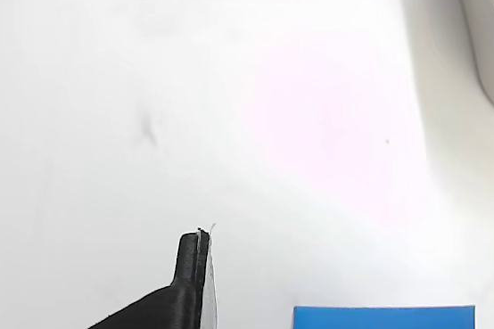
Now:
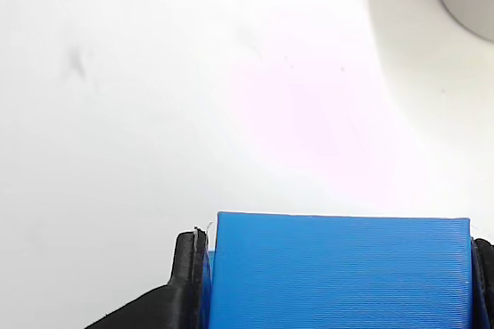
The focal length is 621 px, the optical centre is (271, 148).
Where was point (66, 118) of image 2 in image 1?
[138, 182]
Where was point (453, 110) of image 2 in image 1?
[485, 190]
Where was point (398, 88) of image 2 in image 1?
[439, 169]
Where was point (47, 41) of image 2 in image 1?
[117, 103]
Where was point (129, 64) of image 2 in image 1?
[198, 134]
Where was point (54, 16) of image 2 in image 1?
[123, 78]
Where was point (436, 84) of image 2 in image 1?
[472, 166]
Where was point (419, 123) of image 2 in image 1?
[455, 202]
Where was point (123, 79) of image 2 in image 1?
[192, 149]
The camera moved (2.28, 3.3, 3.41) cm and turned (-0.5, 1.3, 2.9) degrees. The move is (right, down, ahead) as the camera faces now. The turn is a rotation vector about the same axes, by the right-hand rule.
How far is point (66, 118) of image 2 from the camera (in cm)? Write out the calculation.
Match in image 1: (138, 182)
Lens distortion: too large to triangulate
Depth by eye ≈ 28.1 cm
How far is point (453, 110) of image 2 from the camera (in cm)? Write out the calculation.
Match in image 1: (485, 190)
Lens distortion: too large to triangulate
Depth by eye ≈ 28.6 cm
